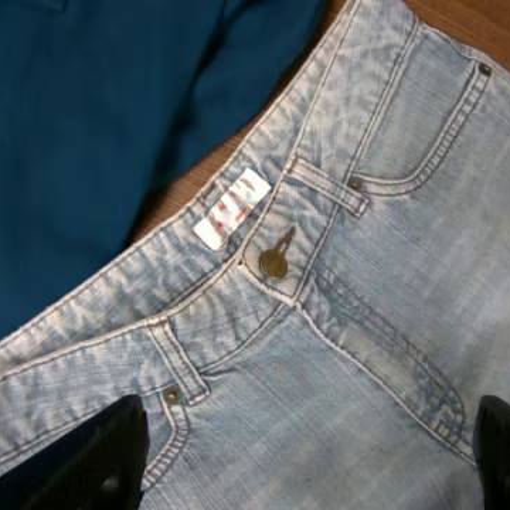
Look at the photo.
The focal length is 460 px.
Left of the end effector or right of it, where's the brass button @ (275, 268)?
My answer: left.

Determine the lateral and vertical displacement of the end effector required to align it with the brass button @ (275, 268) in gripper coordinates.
Move the gripper 23 mm left and 50 mm down.

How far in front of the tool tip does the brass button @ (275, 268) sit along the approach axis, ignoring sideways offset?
That'd be 164 mm.

